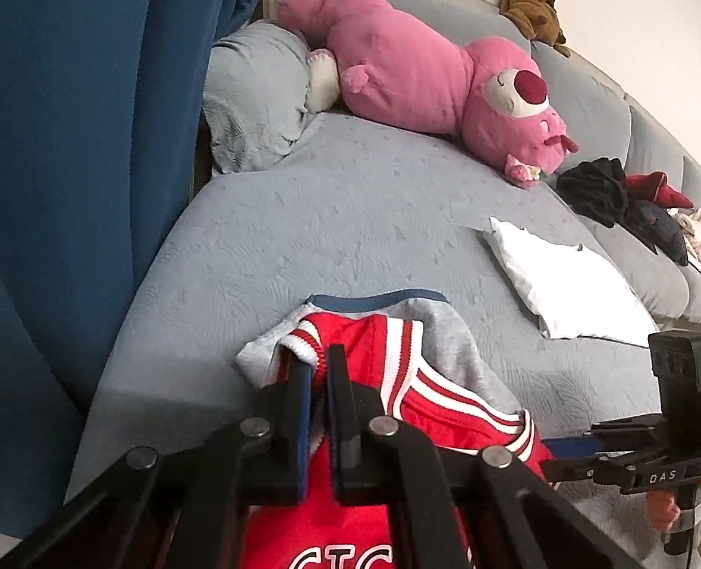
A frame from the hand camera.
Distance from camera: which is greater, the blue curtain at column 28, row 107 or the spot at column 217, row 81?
Probably the spot at column 217, row 81.
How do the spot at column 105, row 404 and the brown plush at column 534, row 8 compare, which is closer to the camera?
That's the spot at column 105, row 404.
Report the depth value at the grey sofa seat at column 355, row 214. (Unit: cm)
It's 41.5 cm away.
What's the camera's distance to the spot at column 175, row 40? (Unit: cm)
Roughly 22.7 cm.
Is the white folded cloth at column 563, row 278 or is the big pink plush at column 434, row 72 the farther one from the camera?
Probably the big pink plush.
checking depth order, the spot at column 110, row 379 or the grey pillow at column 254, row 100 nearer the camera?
the spot at column 110, row 379
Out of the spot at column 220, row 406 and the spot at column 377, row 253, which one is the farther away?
It would be the spot at column 377, row 253.
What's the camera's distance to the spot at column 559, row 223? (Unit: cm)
Roughly 66.8 cm.
